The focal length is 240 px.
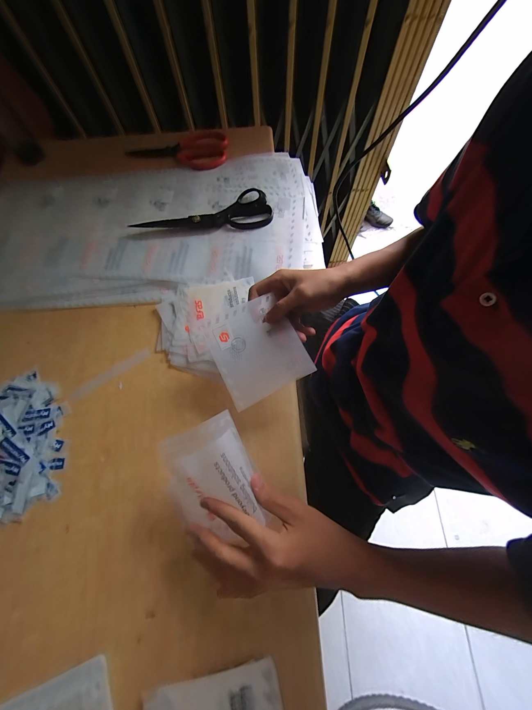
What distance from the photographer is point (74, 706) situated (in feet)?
0.747

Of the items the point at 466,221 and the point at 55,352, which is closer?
the point at 466,221

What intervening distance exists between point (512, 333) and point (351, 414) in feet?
0.881

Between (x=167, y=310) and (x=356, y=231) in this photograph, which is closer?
(x=167, y=310)

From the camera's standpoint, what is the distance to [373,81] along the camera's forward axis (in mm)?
631

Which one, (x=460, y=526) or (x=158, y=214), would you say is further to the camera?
(x=460, y=526)

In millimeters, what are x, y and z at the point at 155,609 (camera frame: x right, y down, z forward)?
(-119, 275, 260)

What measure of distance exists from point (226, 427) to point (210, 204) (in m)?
0.408

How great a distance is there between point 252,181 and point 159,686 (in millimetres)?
707

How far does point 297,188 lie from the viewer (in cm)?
46.8

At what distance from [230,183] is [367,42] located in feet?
1.635

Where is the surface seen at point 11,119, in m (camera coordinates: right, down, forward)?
(-0.479, -0.443, 0.454)

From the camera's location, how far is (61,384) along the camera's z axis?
0.348m

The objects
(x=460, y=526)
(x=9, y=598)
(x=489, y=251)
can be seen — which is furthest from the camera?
(x=460, y=526)

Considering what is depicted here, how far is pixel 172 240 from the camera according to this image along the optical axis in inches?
16.56

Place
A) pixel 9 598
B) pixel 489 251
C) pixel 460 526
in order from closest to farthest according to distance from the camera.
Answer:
pixel 489 251 < pixel 9 598 < pixel 460 526

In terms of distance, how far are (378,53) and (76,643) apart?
1182 mm

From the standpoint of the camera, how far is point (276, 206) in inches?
17.55

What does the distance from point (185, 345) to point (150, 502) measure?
8.05 inches

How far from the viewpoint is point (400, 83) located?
0.614m

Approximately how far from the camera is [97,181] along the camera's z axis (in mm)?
466

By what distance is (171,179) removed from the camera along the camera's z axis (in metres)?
0.474

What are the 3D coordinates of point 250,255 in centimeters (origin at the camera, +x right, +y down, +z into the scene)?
(-2.6, -16.8, 40.8)
